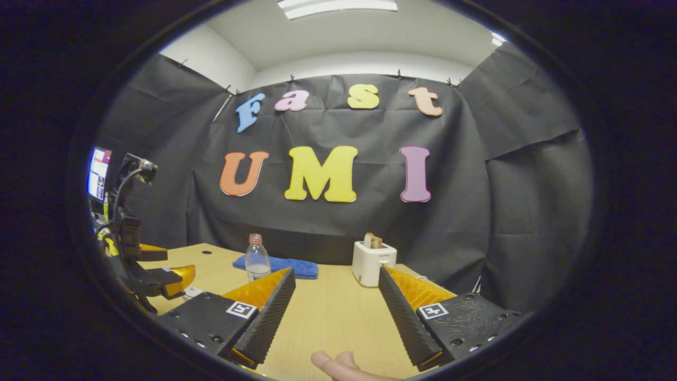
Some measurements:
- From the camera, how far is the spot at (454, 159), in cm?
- 73.6cm
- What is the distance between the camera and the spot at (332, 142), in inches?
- 34.8in
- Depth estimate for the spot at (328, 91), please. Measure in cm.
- 99.8cm
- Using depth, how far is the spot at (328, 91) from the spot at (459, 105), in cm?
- 93.9cm
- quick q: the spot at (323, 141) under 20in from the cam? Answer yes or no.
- no
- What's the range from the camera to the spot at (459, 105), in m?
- 0.781m
